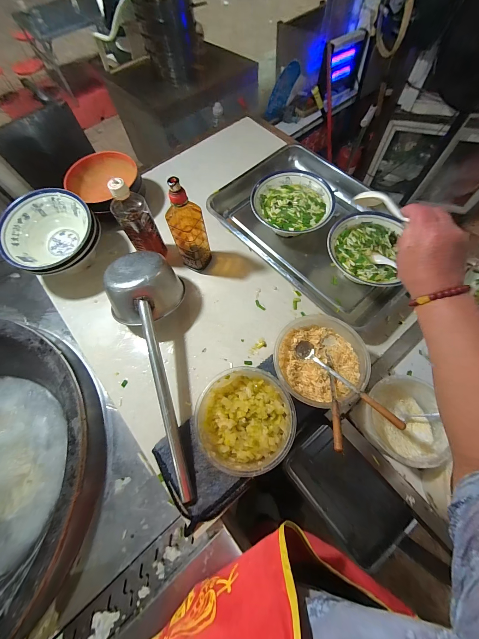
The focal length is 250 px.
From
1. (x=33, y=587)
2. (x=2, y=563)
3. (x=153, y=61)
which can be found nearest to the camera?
(x=33, y=587)

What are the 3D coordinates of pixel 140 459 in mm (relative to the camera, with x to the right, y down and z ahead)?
(-206, 293, 518)

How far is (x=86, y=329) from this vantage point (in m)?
0.57

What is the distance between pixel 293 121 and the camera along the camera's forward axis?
137.4 cm

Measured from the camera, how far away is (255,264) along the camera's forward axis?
2.045 feet

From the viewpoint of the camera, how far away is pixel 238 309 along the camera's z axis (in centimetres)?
58.1

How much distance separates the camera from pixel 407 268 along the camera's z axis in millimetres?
336

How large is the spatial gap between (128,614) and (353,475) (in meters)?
0.69

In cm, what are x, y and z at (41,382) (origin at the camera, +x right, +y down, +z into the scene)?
(-51.3, 16.2, 64.3)

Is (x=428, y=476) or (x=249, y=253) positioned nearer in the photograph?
(x=428, y=476)

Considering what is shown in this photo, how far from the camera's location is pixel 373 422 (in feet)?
1.34

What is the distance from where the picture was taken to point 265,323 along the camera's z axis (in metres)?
0.57

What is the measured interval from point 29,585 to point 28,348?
0.43 metres

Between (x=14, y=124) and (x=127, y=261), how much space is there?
139.6cm

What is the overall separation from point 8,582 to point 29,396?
1.190ft

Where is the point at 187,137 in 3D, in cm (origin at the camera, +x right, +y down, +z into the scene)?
(-28.6, -99.8, 136.4)

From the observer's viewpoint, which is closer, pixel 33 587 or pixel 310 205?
pixel 33 587

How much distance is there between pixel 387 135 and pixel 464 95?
363 millimetres

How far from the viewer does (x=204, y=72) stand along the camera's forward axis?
144.2cm

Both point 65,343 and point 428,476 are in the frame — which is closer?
point 428,476

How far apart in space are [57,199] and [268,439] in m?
0.70

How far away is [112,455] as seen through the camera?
0.52 meters

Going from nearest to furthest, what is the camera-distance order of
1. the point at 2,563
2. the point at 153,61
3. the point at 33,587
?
the point at 33,587 < the point at 2,563 < the point at 153,61
